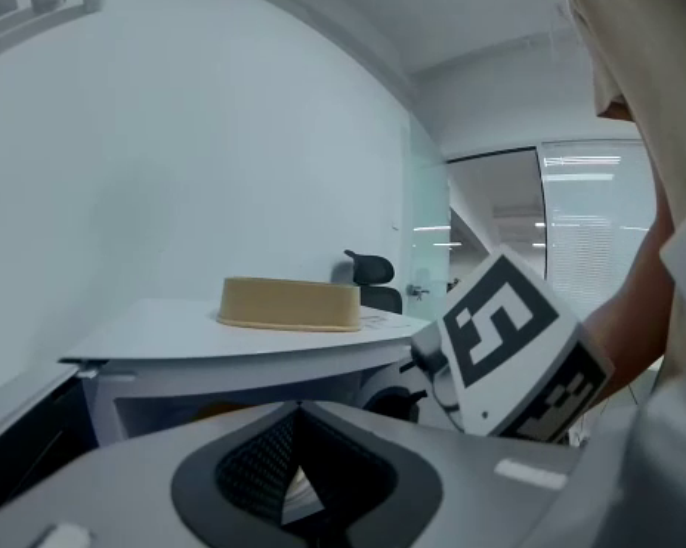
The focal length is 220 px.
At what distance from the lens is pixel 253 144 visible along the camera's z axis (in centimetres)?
77.3

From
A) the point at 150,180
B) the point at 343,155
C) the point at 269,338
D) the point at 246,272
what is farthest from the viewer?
the point at 343,155

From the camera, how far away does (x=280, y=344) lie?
16.0 centimetres

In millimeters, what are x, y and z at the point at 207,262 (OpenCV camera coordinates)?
(-449, -48, 661)

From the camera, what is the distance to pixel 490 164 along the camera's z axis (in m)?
2.485

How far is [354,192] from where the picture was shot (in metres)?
1.203

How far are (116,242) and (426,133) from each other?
2.333 meters

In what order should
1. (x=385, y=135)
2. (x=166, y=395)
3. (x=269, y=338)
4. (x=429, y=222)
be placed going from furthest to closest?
(x=429, y=222) > (x=385, y=135) > (x=269, y=338) > (x=166, y=395)

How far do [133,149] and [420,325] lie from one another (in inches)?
34.90

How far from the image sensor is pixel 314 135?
99.8 centimetres

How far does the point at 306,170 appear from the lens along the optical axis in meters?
0.966

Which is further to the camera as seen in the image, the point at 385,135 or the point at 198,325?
the point at 385,135

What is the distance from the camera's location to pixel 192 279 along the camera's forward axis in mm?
625

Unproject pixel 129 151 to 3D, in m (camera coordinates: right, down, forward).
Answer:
(-0.625, -0.403, 0.454)

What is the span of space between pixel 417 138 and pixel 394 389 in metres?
2.101

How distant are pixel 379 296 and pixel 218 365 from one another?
1031 millimetres

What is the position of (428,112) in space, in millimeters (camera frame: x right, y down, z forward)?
(1024, -1854, 2296)

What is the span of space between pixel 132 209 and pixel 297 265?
25.47 inches

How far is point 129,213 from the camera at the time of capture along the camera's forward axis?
0.473 m

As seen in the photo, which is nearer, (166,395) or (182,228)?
(166,395)

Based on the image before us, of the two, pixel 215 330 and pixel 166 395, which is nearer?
pixel 166 395

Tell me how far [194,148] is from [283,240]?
1.561 feet

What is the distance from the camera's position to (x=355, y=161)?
1215 mm
